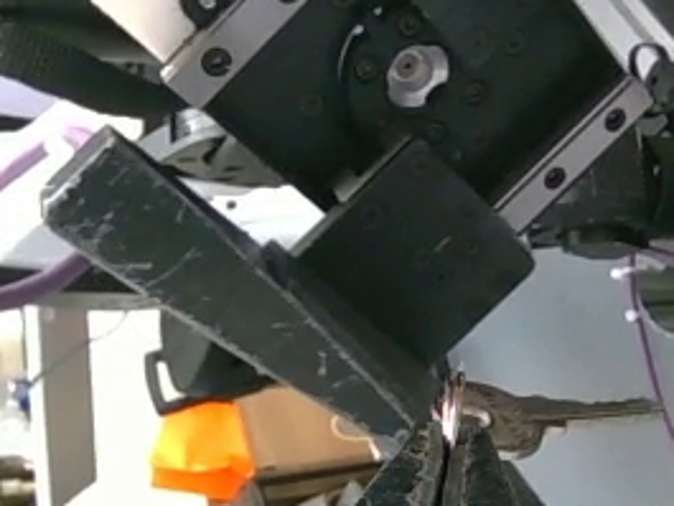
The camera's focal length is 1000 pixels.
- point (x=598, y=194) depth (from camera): 514mm
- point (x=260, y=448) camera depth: 2504mm
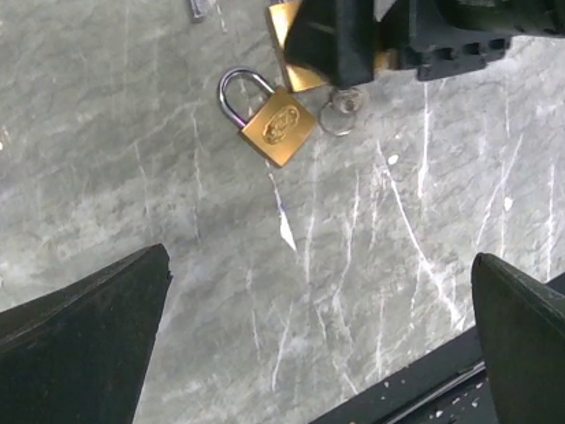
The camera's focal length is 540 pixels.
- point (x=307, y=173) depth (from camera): 325mm
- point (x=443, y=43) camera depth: 228mm
